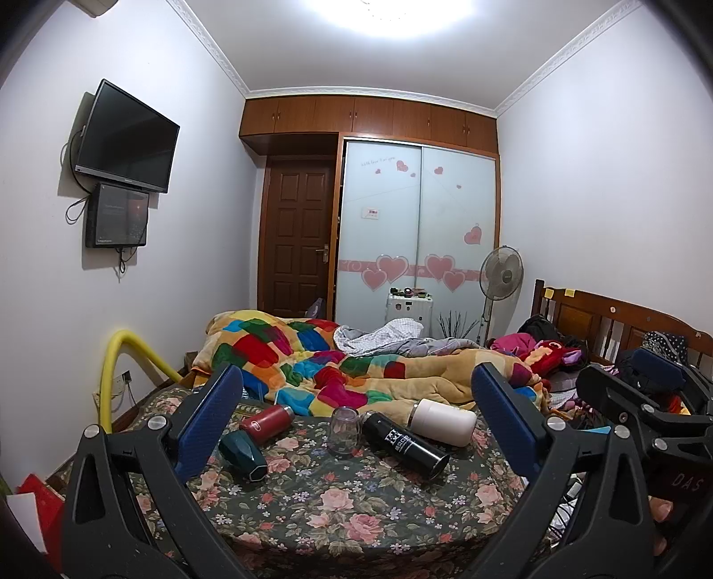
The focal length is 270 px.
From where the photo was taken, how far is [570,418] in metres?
0.752

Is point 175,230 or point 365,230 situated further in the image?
point 365,230

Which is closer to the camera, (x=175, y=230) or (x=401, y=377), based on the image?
(x=401, y=377)

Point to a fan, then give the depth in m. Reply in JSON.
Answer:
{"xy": [501, 272], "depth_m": 1.857}

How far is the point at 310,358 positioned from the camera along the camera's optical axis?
3.730ft

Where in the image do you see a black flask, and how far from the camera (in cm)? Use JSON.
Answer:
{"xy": [403, 444], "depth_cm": 44.5}

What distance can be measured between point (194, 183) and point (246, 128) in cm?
98.4

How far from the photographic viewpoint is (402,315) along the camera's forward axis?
211.3cm

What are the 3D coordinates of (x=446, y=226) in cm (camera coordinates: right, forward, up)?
(80.9, 234.7, 54.9)

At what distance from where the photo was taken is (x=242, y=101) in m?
2.063

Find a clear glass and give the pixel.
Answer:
[344,429]

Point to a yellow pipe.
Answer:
(110,366)

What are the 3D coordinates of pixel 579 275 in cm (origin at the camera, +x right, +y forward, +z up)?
(132.1, 122.8, 7.0)

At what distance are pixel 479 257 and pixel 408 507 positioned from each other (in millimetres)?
2373

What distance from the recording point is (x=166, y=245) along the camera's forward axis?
4.673 ft

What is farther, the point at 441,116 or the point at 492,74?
the point at 441,116

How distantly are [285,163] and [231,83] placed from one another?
1.209 meters

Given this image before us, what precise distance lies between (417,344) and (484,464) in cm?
69.0

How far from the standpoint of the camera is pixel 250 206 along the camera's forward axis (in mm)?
2818

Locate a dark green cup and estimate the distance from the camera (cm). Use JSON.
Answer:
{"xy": [243, 454], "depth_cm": 38.0}

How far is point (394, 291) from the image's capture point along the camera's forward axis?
2.233 meters

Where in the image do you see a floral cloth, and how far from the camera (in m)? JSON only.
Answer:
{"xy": [339, 495], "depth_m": 0.371}

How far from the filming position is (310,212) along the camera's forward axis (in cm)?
291.8
